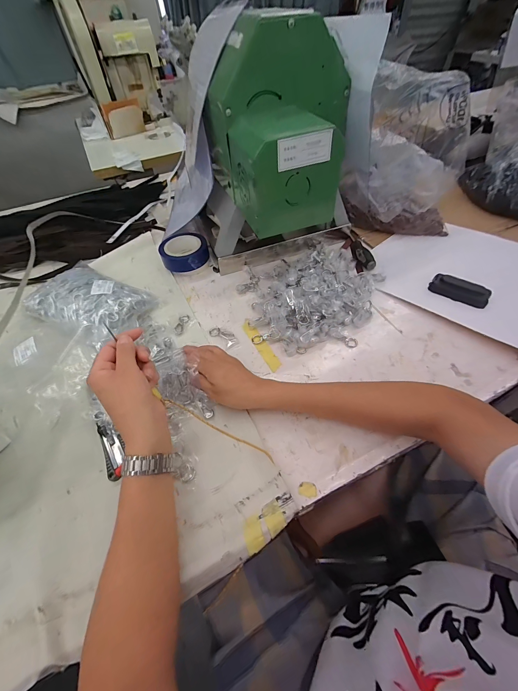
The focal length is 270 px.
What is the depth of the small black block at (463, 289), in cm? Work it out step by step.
Opposite edges: (430, 282), (488, 302)
True size ≈ 13.0 cm
Apparent size = √((488 − 430)² + (302 − 282)²) = 61 px
Distance = focal length × true size ÷ apparent size = 270 × 13.0 ÷ 61 = 57.5 cm
